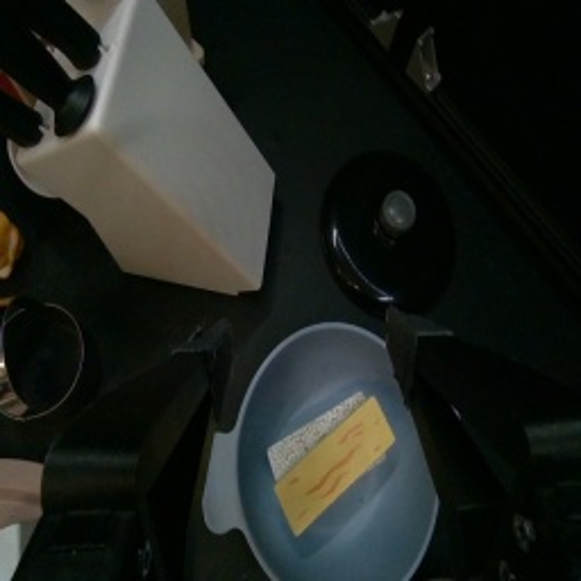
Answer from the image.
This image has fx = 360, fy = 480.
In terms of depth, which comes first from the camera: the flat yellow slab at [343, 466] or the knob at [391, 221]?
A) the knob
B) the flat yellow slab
B
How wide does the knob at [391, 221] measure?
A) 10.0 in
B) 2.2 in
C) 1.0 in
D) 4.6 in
C
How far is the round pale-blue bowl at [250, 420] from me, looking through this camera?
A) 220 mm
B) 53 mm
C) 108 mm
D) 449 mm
A
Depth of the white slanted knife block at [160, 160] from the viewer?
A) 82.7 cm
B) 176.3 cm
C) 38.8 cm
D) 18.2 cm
D
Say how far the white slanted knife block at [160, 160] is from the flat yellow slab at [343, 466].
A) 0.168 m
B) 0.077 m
A
